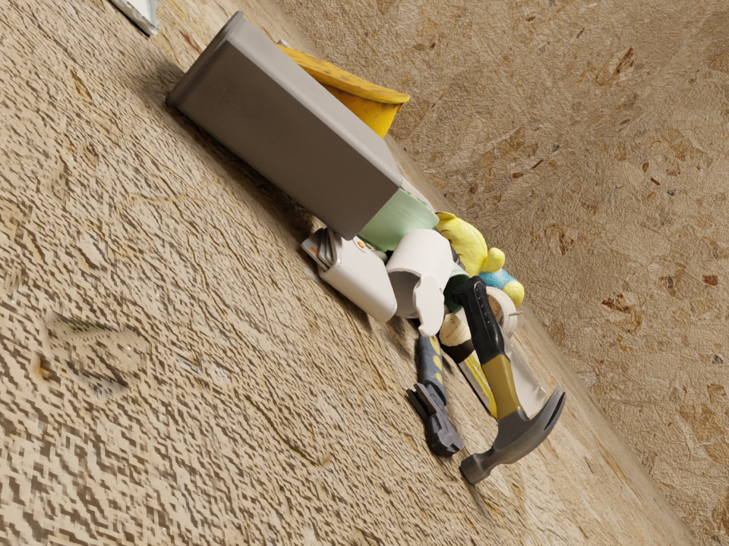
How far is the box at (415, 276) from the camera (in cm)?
82.9
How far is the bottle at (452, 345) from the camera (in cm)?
91.5
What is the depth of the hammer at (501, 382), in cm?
78.5
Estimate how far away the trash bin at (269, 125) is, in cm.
74.2
